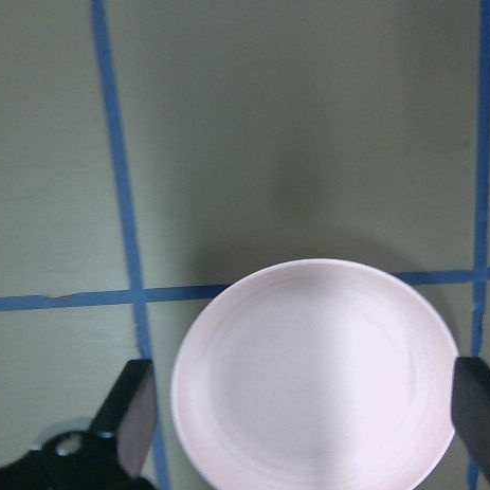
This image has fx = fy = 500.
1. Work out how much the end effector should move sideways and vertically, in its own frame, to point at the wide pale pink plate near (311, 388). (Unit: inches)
You'd move 0.7 inches to the right and 4.0 inches down.
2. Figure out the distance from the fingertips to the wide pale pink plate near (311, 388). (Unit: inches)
8.4 inches in a straight line.
